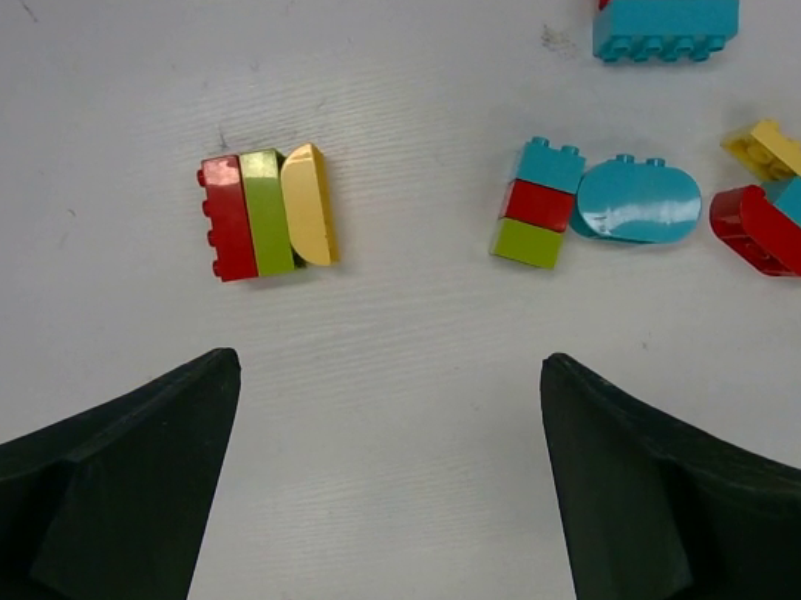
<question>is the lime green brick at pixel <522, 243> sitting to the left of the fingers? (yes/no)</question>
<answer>no</answer>
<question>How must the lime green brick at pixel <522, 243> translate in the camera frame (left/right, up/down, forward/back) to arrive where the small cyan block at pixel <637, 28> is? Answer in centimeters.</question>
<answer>6 centimeters to the right / 11 centimeters up / 1 centimeter back</answer>
